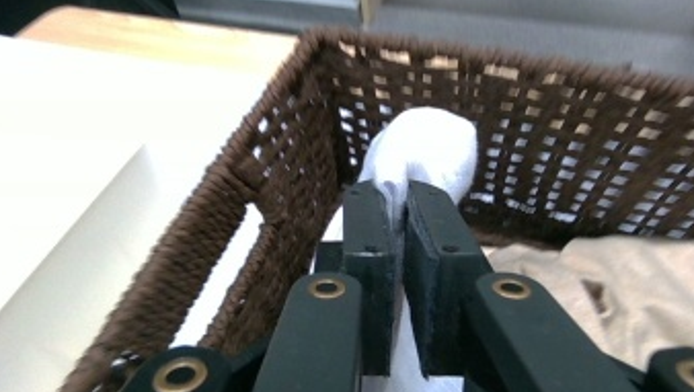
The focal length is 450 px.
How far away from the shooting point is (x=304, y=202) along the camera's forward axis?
0.24 metres

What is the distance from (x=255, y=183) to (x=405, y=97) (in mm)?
95

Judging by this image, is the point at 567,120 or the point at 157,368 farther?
the point at 567,120

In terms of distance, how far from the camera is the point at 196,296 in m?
0.17

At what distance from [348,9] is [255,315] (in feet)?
4.67

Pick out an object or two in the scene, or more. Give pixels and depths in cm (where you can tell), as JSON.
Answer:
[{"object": "sock", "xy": [423, 148]}, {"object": "beige cloth", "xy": [639, 282], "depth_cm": 21.3}]

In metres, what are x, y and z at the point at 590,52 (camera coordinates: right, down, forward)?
(0.715, -0.423, 1.284)

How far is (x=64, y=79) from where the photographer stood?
17.46 inches

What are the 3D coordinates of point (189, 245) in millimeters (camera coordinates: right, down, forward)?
(-56, 18, 161)

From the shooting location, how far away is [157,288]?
148 mm

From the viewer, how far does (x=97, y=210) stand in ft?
0.78

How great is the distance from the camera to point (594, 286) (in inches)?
8.23

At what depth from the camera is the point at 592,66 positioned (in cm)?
18.7

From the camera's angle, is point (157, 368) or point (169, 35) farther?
point (169, 35)

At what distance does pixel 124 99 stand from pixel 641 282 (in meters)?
0.42

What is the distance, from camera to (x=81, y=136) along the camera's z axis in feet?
1.07

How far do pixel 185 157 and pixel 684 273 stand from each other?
1.088 ft

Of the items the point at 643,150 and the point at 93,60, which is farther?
the point at 93,60
